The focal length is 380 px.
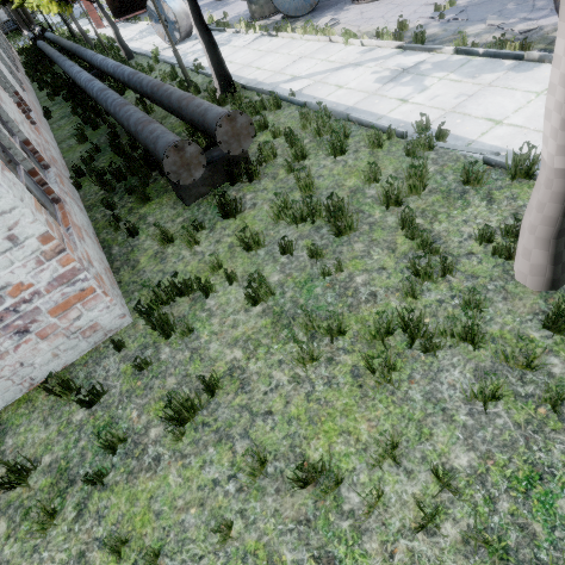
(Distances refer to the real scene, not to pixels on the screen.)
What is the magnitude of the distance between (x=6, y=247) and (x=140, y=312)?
165 cm

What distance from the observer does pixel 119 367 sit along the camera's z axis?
5049mm

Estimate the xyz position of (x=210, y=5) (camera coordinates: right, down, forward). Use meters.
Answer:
(-4.43, -17.00, 22.44)

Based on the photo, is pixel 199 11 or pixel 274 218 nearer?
pixel 274 218

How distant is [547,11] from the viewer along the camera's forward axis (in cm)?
837

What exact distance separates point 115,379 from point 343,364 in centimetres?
295

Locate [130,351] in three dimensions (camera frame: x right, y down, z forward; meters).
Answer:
(-2.08, 0.92, 5.19)

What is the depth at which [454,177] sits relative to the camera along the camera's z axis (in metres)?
5.62

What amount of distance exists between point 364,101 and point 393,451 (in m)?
7.10

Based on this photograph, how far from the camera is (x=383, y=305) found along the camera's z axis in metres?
4.50

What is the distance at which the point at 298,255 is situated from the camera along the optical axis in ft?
18.0

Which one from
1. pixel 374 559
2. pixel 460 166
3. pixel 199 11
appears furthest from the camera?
pixel 199 11

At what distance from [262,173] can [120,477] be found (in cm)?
544

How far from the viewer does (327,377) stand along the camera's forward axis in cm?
411

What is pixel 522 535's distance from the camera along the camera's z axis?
2.88 m

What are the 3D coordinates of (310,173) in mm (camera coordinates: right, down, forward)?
(460, -1832, 6295)

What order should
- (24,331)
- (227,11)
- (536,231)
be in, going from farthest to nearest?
(227,11)
(24,331)
(536,231)

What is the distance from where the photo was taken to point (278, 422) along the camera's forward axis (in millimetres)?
3943

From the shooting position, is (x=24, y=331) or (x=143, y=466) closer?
(x=143, y=466)

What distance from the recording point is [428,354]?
3.96 meters

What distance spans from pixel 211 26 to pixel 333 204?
16637 mm

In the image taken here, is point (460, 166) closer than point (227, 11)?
Yes

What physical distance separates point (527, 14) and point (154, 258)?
9.85m
